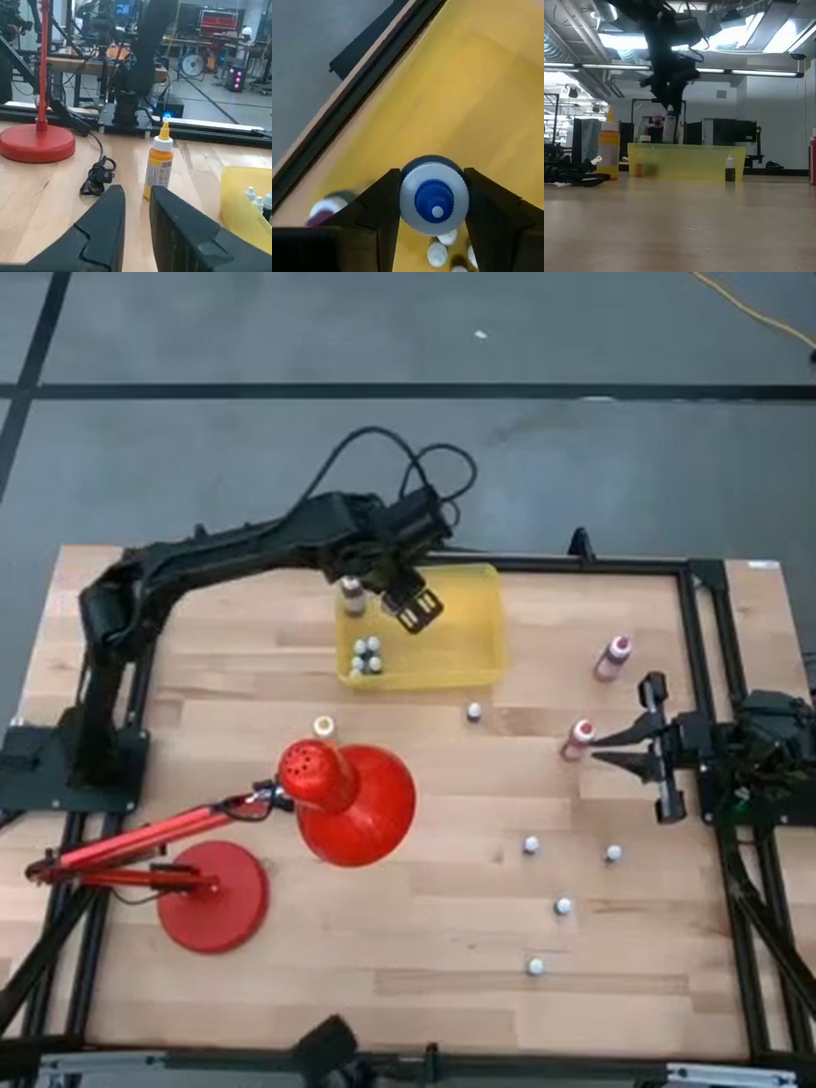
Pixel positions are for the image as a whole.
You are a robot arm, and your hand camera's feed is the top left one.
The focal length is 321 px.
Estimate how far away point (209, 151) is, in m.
0.71
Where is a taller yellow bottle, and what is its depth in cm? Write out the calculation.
Location: (160, 160)
Edges: (147, 160), (172, 163)
Size in the image = sqrt((172 - 147)^2 + (163 - 160)^2) = 25 px
Real size: about 3.4 cm
Distance from the camera = focal length * real size / size in the image = 321 * 3.4 / 25 = 43.7 cm
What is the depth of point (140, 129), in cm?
74.9
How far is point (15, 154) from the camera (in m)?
0.56
